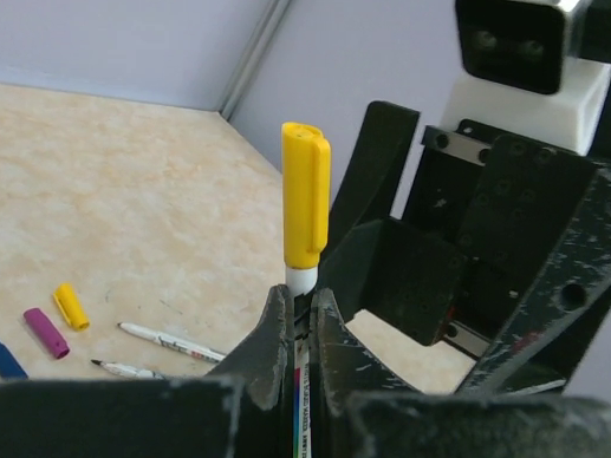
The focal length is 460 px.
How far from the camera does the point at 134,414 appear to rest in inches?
1.28

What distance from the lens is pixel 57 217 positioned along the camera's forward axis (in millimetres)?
428

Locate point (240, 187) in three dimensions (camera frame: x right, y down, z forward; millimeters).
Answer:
(-95, -61, 676)

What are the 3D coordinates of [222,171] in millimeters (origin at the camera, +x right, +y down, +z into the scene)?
(-122, -84, 683)

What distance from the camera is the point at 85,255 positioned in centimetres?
41.1

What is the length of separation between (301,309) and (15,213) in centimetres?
38.3

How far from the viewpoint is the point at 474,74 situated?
0.614ft

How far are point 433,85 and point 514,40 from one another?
560 mm

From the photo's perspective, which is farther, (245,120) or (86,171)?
(245,120)

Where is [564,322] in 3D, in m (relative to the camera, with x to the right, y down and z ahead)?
(0.082, 0.030, 0.145)

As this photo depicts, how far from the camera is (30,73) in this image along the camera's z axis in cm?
60.0

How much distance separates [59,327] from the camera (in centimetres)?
34.0

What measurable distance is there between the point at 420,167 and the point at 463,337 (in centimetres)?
7.9

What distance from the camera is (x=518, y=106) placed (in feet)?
0.598

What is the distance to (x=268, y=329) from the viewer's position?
10.4 centimetres

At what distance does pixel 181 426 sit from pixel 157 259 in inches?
17.68

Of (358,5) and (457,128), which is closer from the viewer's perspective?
(457,128)

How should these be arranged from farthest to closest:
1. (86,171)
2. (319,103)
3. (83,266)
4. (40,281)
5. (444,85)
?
(319,103), (444,85), (86,171), (83,266), (40,281)

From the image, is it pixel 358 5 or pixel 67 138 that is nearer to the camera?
pixel 67 138

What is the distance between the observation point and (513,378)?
0.521 feet

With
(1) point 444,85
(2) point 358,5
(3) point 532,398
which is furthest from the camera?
(2) point 358,5

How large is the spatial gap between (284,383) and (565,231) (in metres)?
0.121

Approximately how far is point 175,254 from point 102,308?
11.7 centimetres
